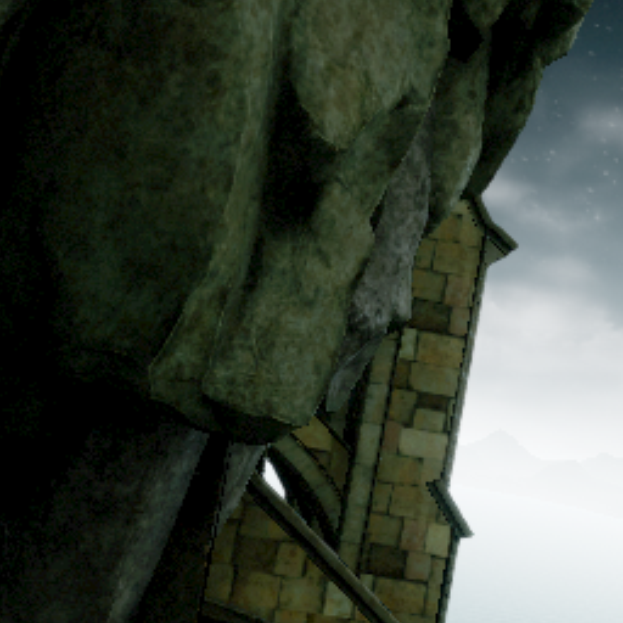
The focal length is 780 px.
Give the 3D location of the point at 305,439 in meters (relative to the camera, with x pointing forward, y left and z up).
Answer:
(16.45, 0.17, -2.81)

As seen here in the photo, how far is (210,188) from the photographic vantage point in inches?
242

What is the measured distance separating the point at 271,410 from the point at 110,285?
1.85m

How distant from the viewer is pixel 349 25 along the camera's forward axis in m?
7.09

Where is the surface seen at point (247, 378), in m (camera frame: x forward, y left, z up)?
(6.81, 0.59, -0.62)

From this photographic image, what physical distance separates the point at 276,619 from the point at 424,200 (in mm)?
6745

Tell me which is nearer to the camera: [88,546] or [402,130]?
[88,546]

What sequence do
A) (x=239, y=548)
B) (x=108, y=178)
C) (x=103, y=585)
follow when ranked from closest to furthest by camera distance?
(x=108, y=178), (x=103, y=585), (x=239, y=548)

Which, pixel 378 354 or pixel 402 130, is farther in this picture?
pixel 378 354

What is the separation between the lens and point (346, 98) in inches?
275

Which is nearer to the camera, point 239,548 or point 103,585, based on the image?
point 103,585

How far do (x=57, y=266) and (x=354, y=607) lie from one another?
27.0 ft

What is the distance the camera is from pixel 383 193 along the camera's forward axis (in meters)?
8.21

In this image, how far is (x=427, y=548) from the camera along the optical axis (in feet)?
54.0

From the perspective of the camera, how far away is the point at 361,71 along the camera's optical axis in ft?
23.5

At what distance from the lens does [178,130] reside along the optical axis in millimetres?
5998

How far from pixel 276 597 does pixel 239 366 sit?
6.50m

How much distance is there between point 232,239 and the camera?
20.9ft

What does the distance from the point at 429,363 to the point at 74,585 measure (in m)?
11.2

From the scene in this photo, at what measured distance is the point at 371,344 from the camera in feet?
31.1

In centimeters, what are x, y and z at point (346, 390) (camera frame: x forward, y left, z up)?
(975, -41, -104)

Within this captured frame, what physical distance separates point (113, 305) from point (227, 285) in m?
0.93

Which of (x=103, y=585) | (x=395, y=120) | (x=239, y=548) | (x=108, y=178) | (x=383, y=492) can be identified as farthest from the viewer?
(x=383, y=492)
